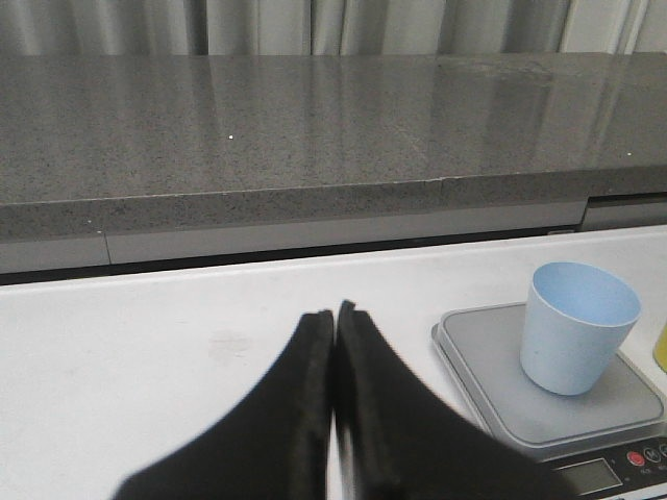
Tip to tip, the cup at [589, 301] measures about 3.9in.
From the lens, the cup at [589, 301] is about 15.6in away.
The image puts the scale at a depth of 14.5in.
